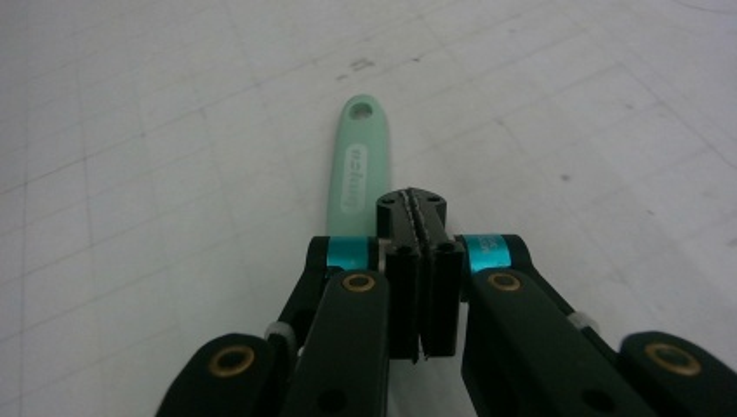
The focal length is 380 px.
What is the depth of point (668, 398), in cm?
4.7
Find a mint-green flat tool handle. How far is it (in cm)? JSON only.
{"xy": [360, 169], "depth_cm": 11.3}
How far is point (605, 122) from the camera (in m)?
0.12
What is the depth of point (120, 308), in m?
0.11
